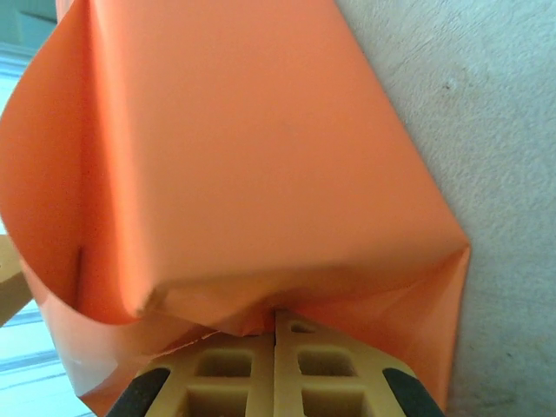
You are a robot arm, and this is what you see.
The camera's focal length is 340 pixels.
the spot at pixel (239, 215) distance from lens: 0.064 m
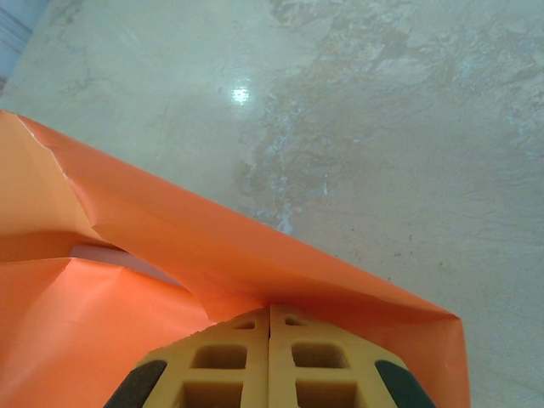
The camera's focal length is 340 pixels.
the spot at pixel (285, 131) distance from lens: 0.297 m
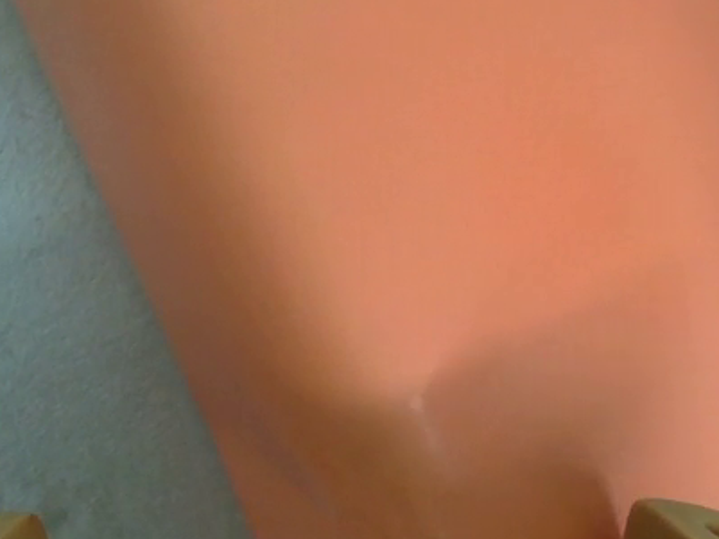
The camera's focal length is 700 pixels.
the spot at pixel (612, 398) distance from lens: 0.102 m
